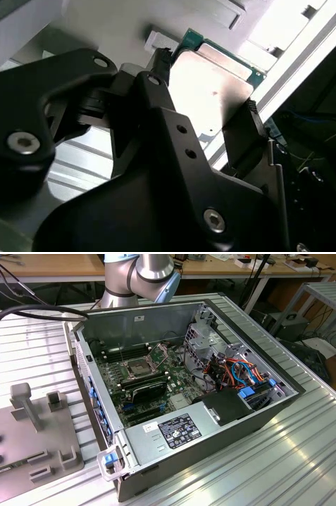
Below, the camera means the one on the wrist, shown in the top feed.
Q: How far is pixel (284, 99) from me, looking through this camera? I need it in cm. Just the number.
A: 27.6
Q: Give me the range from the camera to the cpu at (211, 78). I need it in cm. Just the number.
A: 14.1
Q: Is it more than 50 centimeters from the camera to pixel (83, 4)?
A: no
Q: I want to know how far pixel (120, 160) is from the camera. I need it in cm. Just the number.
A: 10.4
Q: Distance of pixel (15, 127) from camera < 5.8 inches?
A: yes
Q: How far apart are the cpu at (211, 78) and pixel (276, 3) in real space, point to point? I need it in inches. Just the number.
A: 5.1
